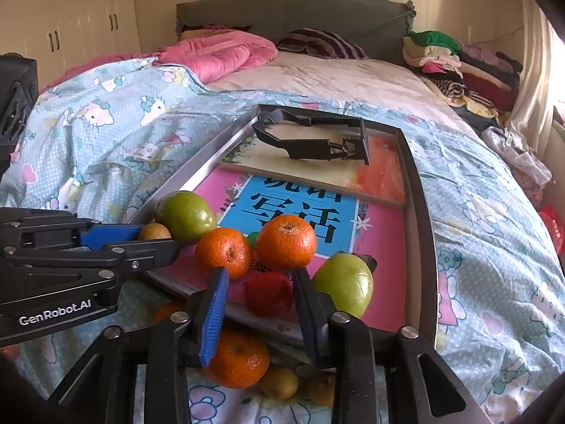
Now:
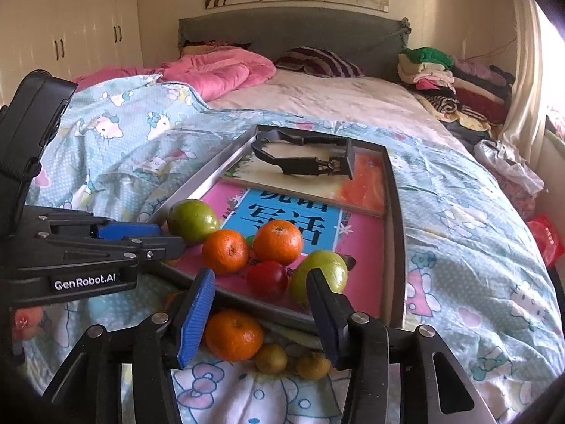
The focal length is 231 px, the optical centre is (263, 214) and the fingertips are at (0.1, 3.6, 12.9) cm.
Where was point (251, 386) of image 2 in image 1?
[256, 412]
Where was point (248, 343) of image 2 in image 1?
[252, 371]
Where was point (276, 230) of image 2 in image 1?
[285, 229]
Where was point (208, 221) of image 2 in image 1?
[202, 217]
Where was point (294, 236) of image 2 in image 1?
[306, 236]
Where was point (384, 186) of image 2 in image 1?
[403, 172]
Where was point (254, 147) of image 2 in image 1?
[256, 128]
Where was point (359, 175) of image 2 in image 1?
[374, 159]
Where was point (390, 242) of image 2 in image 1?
[414, 238]
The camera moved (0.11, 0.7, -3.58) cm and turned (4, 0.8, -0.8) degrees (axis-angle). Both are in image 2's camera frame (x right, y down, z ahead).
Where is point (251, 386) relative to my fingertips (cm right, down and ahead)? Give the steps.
Match in image 1: (256, 412)
Lens distortion: too large to triangulate
Estimated depth ≈ 12.8 cm
Right of the camera ≈ -0.8 cm
Down from the camera ≈ 12.0 cm
From the fingertips = (right, down, depth) - fingertips = (-0.8, 12.0, 12.8) - (0.1, 3.6, 12.9) = (-0.9, 8.4, -0.1) cm
Between the fingers? no
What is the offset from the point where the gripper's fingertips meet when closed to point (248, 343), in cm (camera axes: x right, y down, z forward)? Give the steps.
Match in image 1: (252, 371)
Lens distortion: too large to triangulate
Estimated depth ≈ 13.3 cm
Right of the camera ≈ -1.0 cm
Down from the camera ≈ 8.4 cm
From the fingertips = (right, down, depth) - fingertips = (-1.0, 8.4, 13.3) - (0.1, 3.6, 12.9) = (-1.1, 4.8, 0.4) cm
Between the fingers? no
